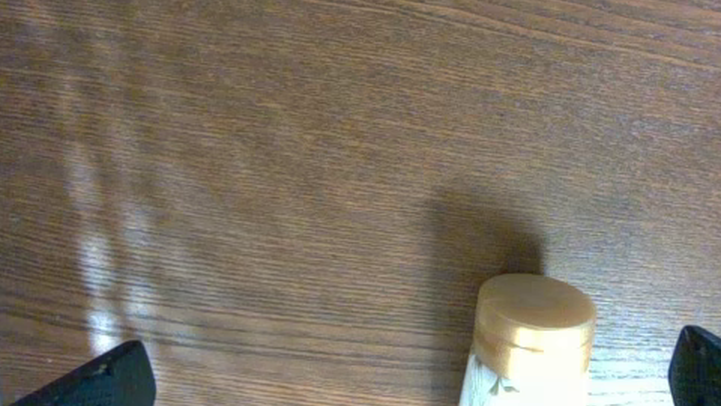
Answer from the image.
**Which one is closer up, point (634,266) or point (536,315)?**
point (536,315)

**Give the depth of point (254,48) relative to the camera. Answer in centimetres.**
~20.6 centimeters

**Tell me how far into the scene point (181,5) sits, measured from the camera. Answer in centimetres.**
~20.4 centimeters

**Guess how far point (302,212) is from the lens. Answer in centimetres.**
~22.2 centimeters

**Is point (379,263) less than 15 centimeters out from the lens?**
no

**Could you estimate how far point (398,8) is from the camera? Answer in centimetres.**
~19.8 centimeters

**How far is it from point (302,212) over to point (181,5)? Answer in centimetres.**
~9.9 centimeters

